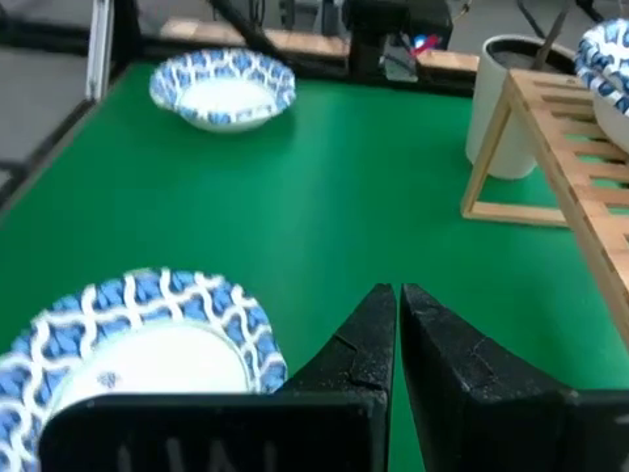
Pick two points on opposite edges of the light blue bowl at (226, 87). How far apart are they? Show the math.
True size ≈ 18.2 cm
Edges: (150, 90), (295, 90)
Apparent size = 295 - 150 = 145 px
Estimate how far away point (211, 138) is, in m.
0.534
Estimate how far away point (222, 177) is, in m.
0.483
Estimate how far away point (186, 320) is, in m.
0.327
